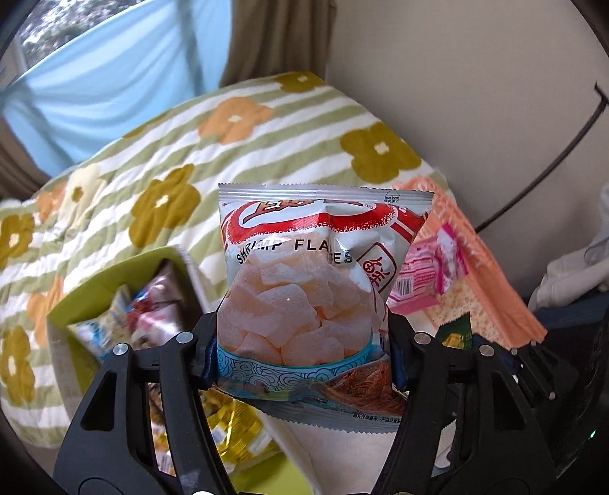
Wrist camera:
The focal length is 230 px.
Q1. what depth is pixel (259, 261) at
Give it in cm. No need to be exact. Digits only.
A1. 9

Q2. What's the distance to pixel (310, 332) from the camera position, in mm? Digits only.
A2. 73

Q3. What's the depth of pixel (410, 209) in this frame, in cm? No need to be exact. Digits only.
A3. 10

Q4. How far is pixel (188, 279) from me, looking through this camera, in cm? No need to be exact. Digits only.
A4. 24

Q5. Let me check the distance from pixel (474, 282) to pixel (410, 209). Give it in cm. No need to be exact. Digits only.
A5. 36

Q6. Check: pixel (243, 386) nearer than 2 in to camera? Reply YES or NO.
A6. NO

